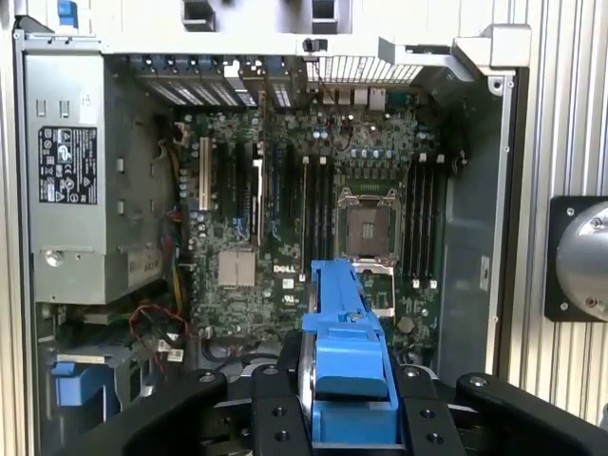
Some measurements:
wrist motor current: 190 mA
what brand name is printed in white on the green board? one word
Dell
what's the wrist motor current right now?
The wrist motor current is 190 mA.
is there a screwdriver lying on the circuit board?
no, none there
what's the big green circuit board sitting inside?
an open computer case
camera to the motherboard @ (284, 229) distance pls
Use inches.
18.0 in
